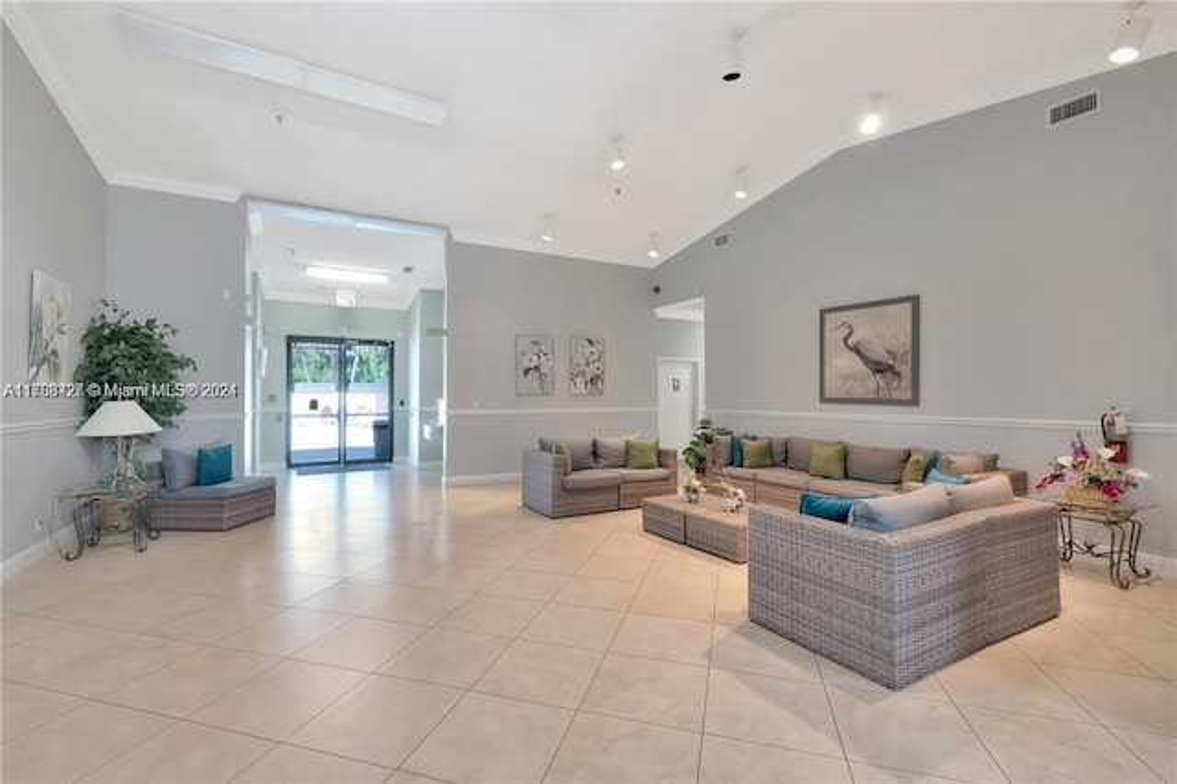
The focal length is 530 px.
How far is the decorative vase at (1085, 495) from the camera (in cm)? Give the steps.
Edges: (1063, 495), (1113, 500)
Actual size ≈ 36.3 cm
Size in pixels = √((1113 − 1063)² + (500 − 495)²) = 50 px
Depth = focal length × actual size ÷ size in pixels = 530 × 36.3 ÷ 50 = 384.8 cm
